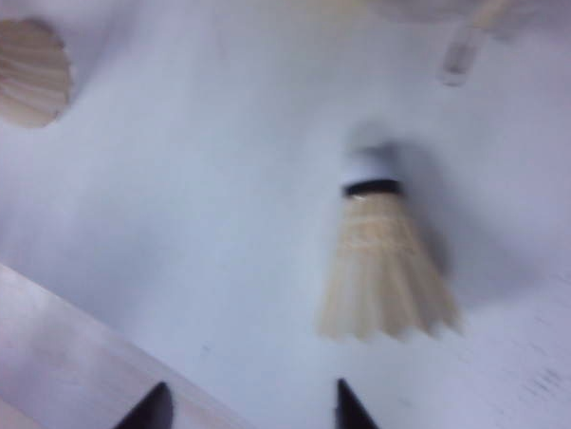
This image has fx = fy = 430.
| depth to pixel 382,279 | 7.0 inches |
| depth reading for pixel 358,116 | 8.6 inches |
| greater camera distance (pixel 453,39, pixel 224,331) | pixel 224,331 |
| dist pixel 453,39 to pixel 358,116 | 2.2 inches |
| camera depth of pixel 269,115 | 9.1 inches |
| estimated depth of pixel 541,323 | 7.9 inches |
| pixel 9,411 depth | 14.7 inches |
